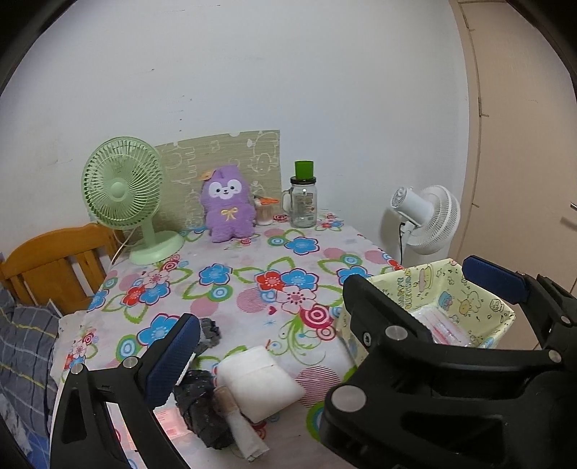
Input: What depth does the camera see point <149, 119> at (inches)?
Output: Roughly 18.3 inches
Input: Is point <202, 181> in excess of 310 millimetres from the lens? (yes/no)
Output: Yes
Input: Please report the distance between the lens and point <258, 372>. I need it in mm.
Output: Roughly 221 millimetres
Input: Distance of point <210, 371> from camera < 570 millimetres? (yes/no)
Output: Yes
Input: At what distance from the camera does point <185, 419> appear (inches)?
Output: Roughly 6.6 inches
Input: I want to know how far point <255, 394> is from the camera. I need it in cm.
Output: Roughly 20.1 centimetres
